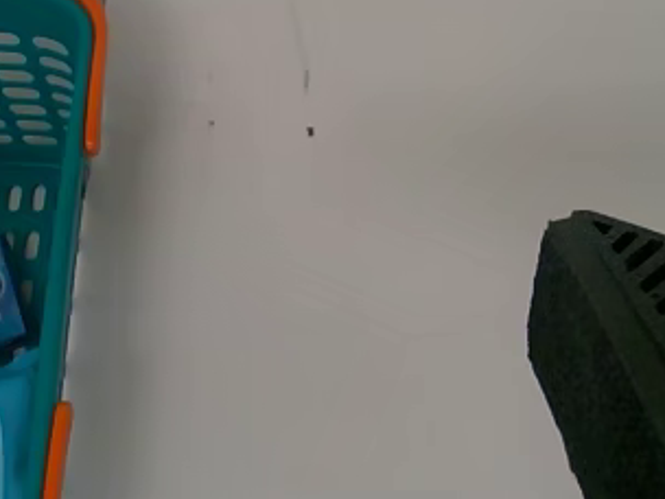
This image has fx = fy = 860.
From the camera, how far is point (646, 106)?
515 mm

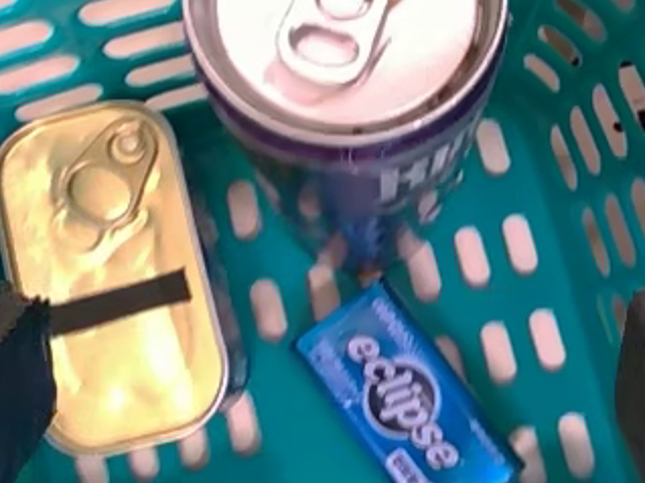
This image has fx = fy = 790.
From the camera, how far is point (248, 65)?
136 mm

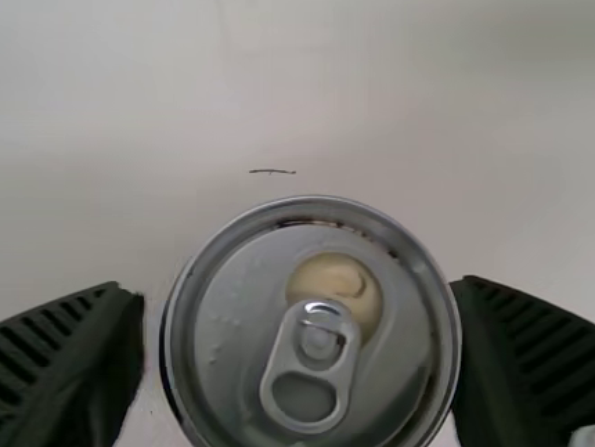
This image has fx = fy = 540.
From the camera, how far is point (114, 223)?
251 mm

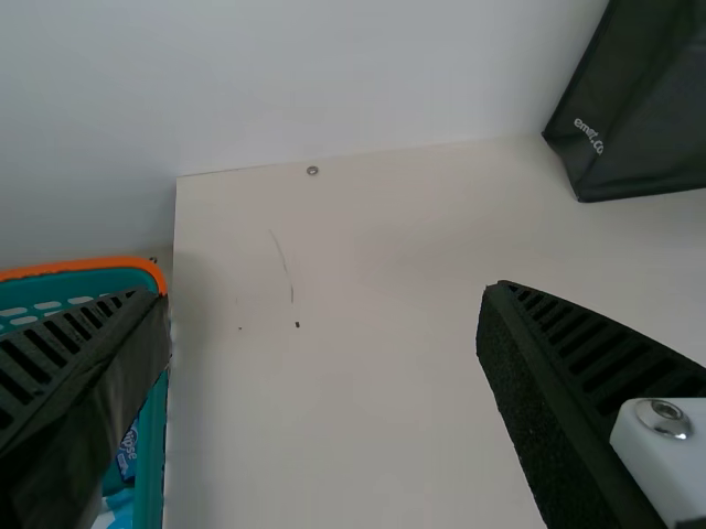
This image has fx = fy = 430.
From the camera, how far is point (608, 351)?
85 mm

